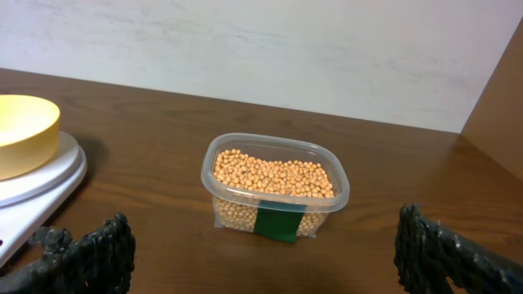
To get the scale near 35,191 out of the picture by the longest sideways route, do I slide it right or left? -> Right.
Does a rightward nudge carry the scale near 35,191 toward the centre or away from the centre of the image? -> Toward the centre.
